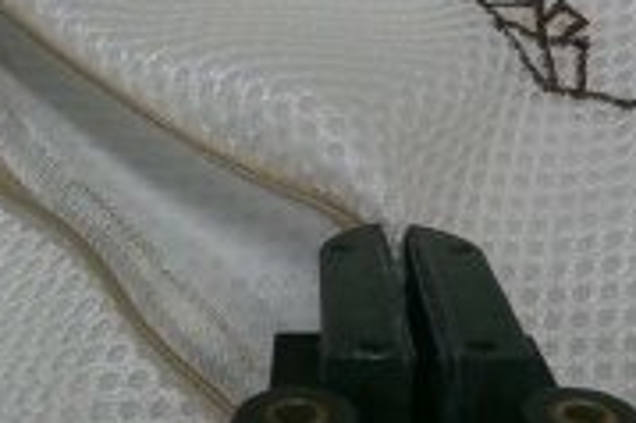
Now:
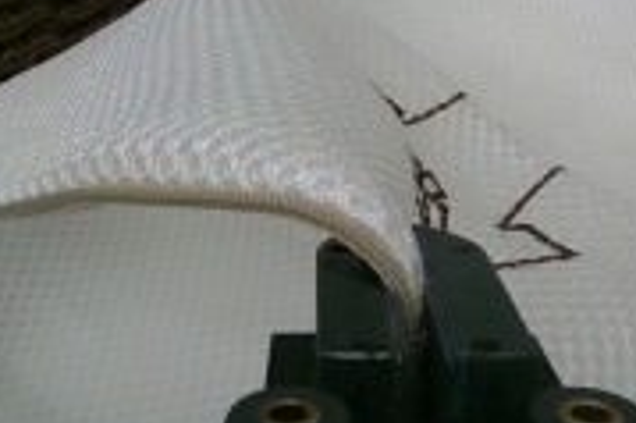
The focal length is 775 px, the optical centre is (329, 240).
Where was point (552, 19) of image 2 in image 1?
out of view
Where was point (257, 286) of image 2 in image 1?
out of view
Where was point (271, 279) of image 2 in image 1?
out of view
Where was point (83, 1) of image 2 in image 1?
out of view
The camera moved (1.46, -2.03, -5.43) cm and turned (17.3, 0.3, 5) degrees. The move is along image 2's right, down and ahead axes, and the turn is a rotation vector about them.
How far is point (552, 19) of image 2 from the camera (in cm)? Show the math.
Match in image 1: out of view, so can't triangulate
Estimated depth ~ 27.8 cm
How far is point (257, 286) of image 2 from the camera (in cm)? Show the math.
Match in image 1: out of view, so can't triangulate
Estimated depth ~ 20.6 cm
